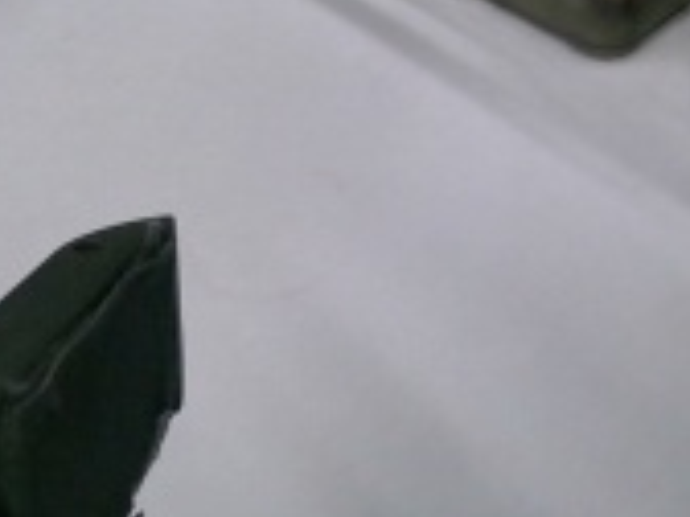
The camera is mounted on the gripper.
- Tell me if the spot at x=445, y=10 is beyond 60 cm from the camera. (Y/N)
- N
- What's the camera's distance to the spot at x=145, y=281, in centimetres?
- 8.6 cm
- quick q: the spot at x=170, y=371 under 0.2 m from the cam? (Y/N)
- Y
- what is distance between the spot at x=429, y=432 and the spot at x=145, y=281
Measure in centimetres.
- 8.8 cm
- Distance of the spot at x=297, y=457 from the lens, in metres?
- 0.164 m
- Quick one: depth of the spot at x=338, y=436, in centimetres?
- 16.5 cm
